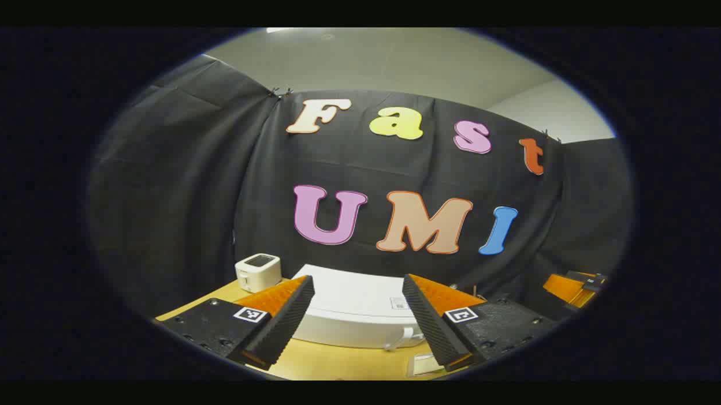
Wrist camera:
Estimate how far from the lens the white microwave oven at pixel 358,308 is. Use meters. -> 0.368
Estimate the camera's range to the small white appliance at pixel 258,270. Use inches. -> 22.8
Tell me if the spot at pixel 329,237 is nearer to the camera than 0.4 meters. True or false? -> false
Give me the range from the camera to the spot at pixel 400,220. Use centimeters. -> 76.4
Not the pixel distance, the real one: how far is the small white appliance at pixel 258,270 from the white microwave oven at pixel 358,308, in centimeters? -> 43.9
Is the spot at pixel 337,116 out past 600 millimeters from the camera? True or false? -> true
